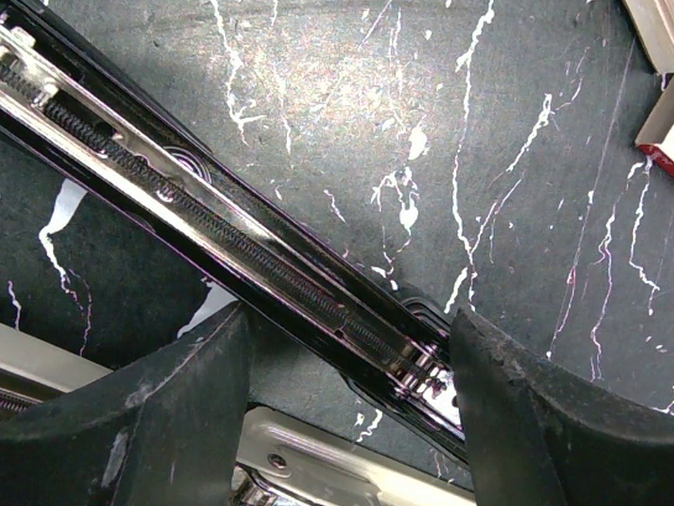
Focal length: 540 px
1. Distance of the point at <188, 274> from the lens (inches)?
About 5.9 inches.
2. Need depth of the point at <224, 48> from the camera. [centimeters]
About 13.8 centimeters.
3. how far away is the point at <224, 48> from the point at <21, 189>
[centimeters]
About 6.1 centimeters.
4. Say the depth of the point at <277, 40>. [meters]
About 0.141 meters.
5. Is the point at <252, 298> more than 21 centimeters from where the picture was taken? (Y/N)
N.
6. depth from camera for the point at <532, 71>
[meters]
About 0.164 meters.
